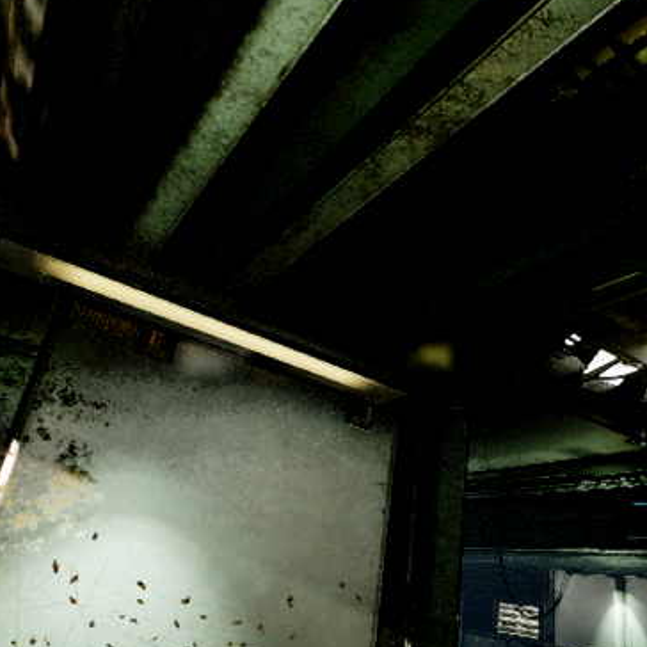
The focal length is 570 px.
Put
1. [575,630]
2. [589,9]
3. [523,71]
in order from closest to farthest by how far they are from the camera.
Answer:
1. [589,9]
2. [523,71]
3. [575,630]

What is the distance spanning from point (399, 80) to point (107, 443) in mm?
1593

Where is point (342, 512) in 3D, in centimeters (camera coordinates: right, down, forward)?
(8, 85, 247)

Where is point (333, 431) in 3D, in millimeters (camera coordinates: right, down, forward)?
(47, 504, 2578)

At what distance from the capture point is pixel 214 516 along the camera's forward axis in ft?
7.12

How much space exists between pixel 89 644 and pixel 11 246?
1.34 m

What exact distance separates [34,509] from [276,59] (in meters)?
1.60

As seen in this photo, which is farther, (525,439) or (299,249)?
(525,439)

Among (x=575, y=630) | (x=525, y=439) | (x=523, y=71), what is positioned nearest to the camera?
(x=523, y=71)

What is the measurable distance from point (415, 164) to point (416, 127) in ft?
0.36

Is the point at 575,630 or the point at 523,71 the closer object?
the point at 523,71

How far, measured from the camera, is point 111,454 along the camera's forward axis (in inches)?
80.6

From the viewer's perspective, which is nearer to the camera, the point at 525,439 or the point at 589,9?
the point at 589,9

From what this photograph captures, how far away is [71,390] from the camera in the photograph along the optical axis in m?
2.05

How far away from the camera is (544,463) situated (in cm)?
515

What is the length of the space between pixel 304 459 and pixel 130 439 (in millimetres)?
744

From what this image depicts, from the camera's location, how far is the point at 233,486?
225 cm

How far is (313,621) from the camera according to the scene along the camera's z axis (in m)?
2.25

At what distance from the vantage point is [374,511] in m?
2.56

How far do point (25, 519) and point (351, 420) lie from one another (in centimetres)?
138

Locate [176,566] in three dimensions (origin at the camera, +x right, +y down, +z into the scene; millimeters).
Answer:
(-535, 897, 2041)

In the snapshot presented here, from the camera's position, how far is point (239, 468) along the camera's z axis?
2285 millimetres

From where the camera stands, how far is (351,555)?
2.43 meters
